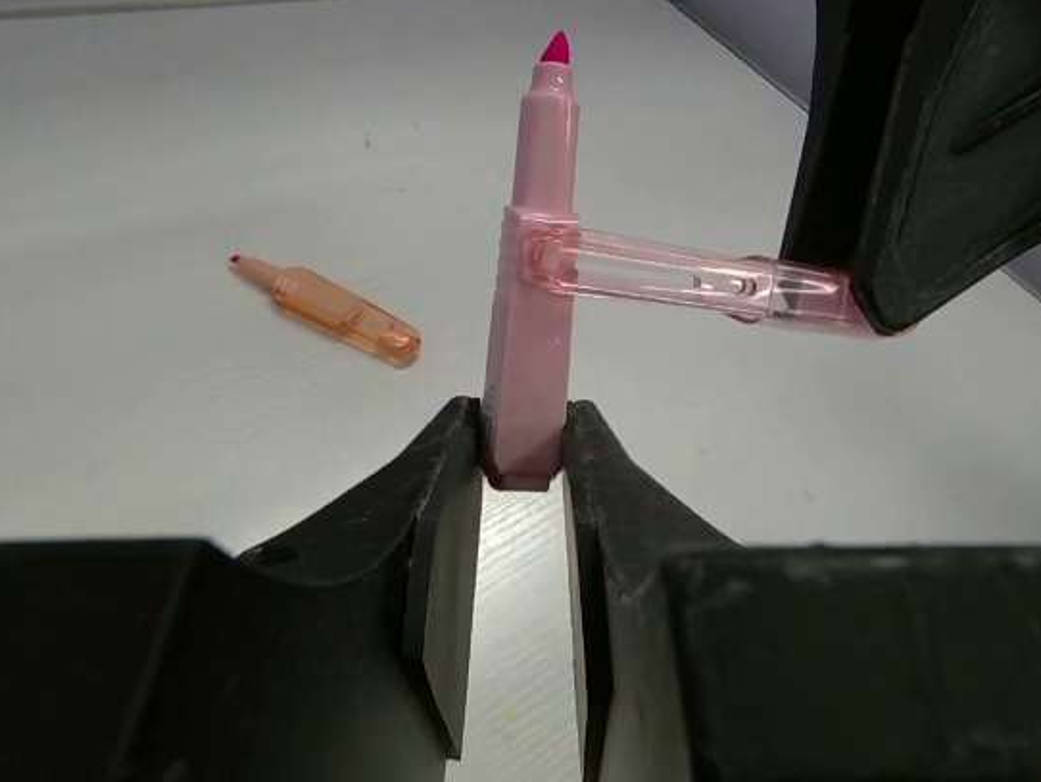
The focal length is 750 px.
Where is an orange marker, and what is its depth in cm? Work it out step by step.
Pixel: (302, 293)
Edges: (231, 258), (417, 350)
Apparent span = √((417 − 231)² + (350 − 258)²) = 208 px
True span ≈ 11.7 cm
Depth = focal length × true span ÷ apparent span = 750 × 11.7 ÷ 208 = 42.2 cm
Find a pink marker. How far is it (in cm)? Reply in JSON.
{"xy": [532, 319], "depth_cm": 12.9}
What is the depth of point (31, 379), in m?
0.343
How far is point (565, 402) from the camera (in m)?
0.131
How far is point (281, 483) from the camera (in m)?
0.345
